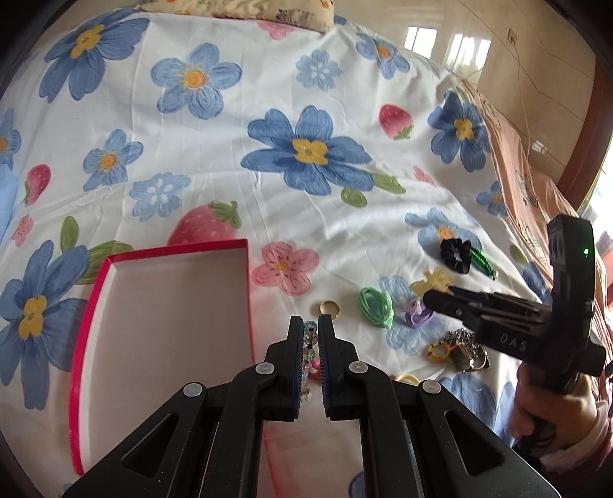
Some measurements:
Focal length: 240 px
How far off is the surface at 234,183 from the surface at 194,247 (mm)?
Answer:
154mm.
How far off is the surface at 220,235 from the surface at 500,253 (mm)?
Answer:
554mm.
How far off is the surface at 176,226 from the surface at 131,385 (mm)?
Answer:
232mm.
